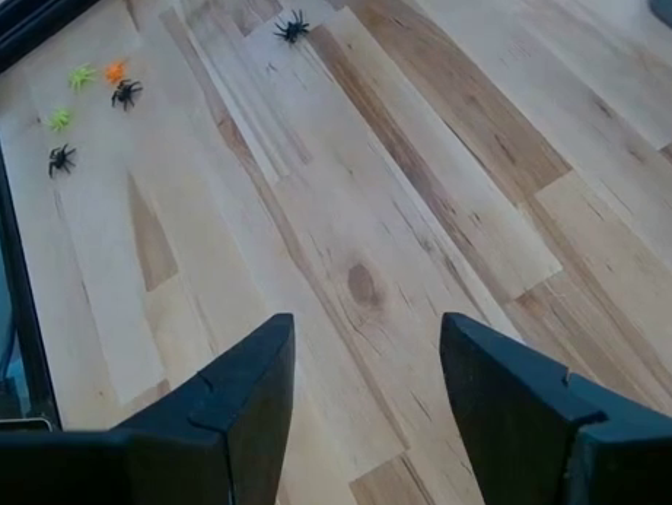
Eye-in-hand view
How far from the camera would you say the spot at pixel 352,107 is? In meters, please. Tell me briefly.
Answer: About 0.366 metres from the camera.
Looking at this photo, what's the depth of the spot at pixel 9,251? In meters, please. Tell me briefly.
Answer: Roughly 0.429 metres.
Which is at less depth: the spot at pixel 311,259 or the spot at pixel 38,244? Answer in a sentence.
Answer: I'd say the spot at pixel 311,259.
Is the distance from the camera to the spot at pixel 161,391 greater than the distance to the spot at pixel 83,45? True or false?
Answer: false
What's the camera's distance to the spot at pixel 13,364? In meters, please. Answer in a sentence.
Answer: I'd estimate 0.382 metres.
